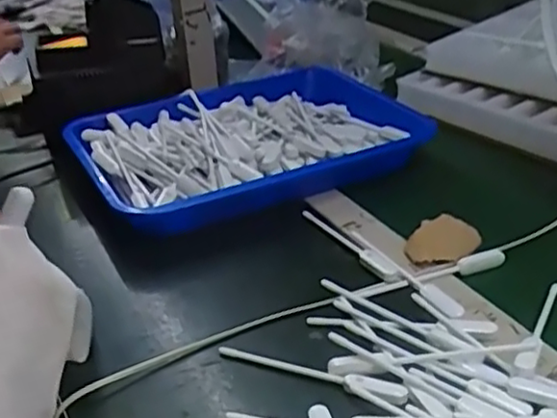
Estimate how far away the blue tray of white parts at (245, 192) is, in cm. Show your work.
Endpoints: (93, 183), (416, 111)
Real size ≈ 37.3 cm
Apparent size = sqrt((416 - 93)^2 + (183 - 111)^2) = 331 px
Focal length ≈ 660 px
Distance = focal length * real size / apparent size = 660 * 37.3 / 331 = 74.4 cm
